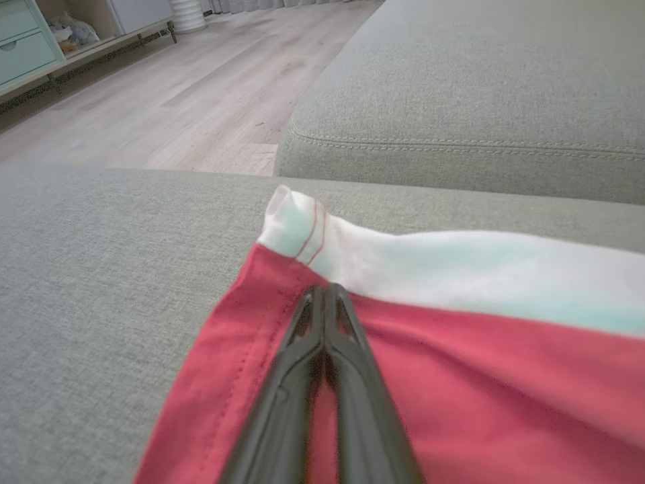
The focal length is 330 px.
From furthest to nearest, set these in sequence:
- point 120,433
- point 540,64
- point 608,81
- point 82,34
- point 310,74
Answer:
point 82,34 > point 310,74 > point 540,64 > point 608,81 > point 120,433

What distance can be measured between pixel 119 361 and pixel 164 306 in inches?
1.04

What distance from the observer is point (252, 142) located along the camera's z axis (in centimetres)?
113.9

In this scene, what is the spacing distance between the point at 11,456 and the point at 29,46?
2.284 metres

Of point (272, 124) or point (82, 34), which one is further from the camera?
point (82, 34)

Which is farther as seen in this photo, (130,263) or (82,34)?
(82,34)

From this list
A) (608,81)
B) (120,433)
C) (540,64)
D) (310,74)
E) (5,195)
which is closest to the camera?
(120,433)

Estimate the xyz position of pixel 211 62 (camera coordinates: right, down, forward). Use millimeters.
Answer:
(-639, -1031, 1984)

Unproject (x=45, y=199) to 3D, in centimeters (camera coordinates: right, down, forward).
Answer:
(-19.7, -3.1, 23.3)

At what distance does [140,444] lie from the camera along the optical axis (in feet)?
0.292

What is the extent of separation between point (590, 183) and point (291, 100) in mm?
1270

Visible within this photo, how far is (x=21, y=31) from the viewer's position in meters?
1.581

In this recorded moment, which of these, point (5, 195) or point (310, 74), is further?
point (310, 74)

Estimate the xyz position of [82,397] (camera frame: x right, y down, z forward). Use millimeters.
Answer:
(-79, 51, 103)

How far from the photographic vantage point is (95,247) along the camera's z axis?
0.172 m

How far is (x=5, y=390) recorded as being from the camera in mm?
108

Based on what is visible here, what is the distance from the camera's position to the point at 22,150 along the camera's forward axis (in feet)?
4.516

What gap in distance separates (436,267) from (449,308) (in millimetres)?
16

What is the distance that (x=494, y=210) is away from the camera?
0.185 m

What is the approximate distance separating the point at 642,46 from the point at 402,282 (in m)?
0.455

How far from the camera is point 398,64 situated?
0.394 m

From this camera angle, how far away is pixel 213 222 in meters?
0.182

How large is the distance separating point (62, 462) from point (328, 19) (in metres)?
2.902
